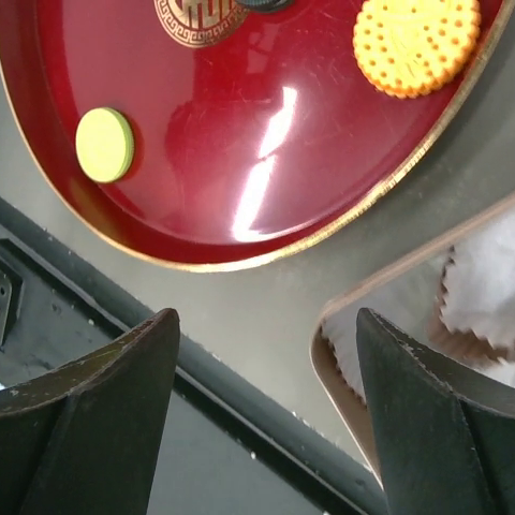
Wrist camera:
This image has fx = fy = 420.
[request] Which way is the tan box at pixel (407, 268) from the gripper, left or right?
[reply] Pretty sure it's right.
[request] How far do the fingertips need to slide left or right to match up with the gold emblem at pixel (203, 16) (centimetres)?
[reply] Roughly 3.5 cm left.
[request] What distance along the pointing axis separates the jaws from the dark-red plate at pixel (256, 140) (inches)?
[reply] Around 4.1 in forward.
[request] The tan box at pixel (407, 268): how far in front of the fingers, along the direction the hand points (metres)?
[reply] Estimated 0.021 m.
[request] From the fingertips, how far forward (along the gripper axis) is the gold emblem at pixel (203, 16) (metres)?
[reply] Close to 0.158 m.
